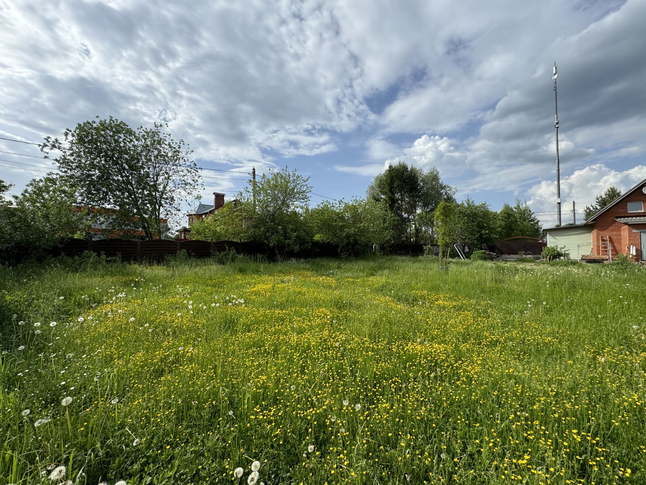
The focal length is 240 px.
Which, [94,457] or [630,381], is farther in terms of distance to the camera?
[630,381]

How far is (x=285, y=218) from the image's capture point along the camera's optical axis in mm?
16266

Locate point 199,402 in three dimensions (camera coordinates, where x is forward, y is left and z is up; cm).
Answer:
(229, 117, -152)

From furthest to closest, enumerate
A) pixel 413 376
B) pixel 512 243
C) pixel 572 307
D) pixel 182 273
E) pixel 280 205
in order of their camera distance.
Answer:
pixel 512 243 → pixel 280 205 → pixel 182 273 → pixel 572 307 → pixel 413 376

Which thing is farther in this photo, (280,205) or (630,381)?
(280,205)

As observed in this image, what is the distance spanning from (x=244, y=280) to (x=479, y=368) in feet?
24.0

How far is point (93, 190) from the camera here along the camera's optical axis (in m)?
14.1

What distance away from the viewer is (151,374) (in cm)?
270

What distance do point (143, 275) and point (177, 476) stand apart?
861 centimetres

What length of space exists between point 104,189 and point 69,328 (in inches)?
582

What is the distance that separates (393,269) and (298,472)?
37.1ft

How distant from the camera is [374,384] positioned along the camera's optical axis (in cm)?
268

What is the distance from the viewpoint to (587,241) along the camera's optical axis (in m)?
20.9

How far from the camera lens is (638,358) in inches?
117

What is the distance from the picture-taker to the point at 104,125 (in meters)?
14.1

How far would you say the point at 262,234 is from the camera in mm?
15812

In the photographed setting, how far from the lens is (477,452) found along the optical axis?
5.97ft

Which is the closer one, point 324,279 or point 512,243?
point 324,279

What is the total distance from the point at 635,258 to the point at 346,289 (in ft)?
79.0

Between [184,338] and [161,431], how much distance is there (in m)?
1.85

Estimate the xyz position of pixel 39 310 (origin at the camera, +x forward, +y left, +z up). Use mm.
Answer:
(4312, 5093, -1223)

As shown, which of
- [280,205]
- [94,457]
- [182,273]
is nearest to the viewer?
[94,457]

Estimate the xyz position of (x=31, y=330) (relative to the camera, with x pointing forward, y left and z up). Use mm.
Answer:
(3510, 4253, -1285)
